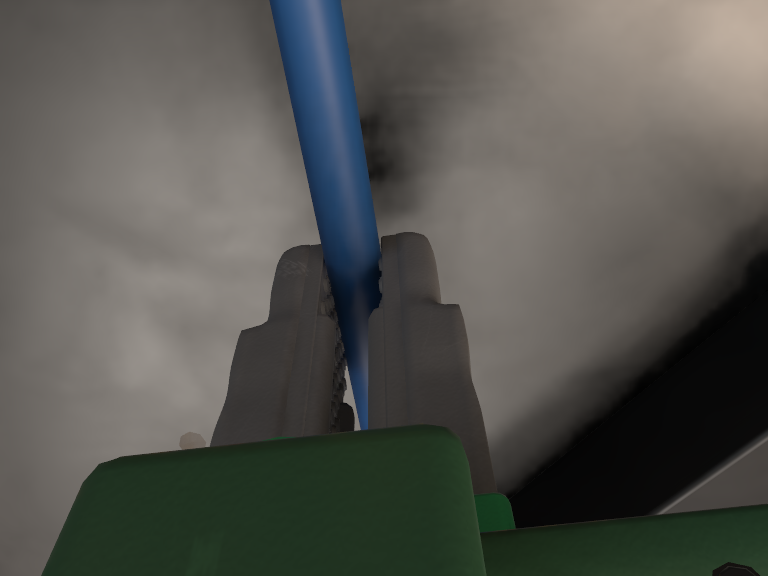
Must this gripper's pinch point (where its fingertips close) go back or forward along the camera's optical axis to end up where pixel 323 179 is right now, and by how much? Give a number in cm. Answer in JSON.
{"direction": "back", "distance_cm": 2.9}

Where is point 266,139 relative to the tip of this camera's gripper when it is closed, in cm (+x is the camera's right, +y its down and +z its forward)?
(-2.4, -3.7, 1.3)

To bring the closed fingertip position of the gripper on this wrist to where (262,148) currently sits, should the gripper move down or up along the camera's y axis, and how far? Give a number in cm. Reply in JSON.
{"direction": "up", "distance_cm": 3.5}

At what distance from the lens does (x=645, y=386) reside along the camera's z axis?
218mm

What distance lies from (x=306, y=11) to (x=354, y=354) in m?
0.07

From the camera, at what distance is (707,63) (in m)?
0.16

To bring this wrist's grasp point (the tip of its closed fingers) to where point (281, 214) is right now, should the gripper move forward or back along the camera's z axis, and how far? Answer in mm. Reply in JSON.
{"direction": "forward", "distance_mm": 25}

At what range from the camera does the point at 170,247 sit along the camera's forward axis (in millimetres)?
188

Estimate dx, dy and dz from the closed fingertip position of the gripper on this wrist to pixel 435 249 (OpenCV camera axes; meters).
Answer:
(0.019, -0.011, 0.031)

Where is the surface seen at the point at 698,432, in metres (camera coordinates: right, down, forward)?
(0.087, 0.040, 0.192)

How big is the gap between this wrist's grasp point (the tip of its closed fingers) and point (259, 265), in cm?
4.5

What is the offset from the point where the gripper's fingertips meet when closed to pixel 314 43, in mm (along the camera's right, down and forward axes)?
(-7, -41, -43)

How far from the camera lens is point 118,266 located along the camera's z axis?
0.19m

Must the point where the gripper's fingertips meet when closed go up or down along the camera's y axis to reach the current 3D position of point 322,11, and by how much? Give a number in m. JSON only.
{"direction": "up", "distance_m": 0.046}

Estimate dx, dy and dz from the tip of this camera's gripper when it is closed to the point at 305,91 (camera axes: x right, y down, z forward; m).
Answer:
(-0.009, -0.035, -0.038)

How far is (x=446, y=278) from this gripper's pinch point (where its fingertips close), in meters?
0.04

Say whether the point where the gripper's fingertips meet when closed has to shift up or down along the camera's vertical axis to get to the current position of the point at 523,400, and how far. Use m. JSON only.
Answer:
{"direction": "down", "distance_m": 0.035}

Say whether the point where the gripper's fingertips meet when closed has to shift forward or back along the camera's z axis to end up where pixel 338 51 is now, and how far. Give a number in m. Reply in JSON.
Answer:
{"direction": "back", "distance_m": 0.040}
